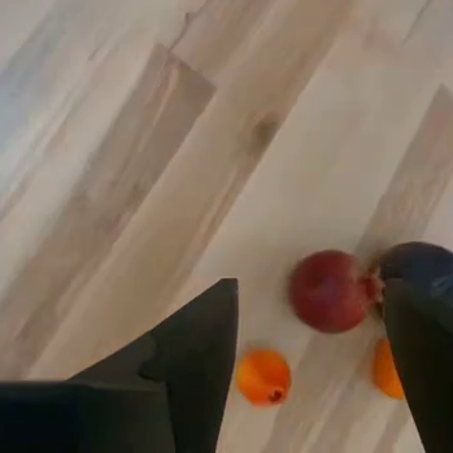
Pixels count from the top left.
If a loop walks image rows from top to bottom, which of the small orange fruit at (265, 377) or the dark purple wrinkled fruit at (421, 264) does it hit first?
The dark purple wrinkled fruit.
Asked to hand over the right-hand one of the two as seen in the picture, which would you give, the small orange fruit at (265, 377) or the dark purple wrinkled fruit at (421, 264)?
The dark purple wrinkled fruit.
